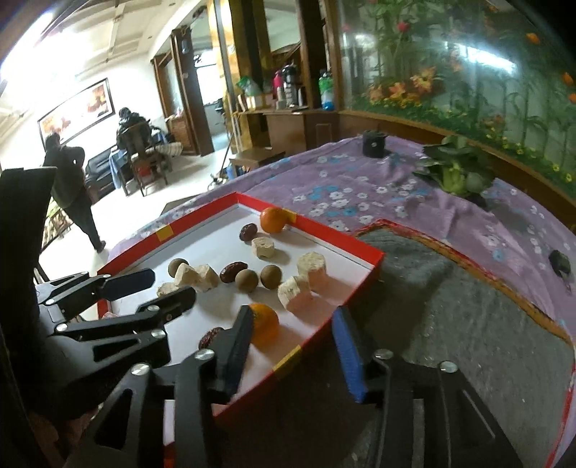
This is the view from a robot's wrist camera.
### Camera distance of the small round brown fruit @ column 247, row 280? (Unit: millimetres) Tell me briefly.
Looks like 206 mm.

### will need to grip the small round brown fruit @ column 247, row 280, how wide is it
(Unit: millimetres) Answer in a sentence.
I'd say 23 mm.

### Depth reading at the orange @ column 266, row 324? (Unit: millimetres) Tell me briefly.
Somewhere near 158 mm.

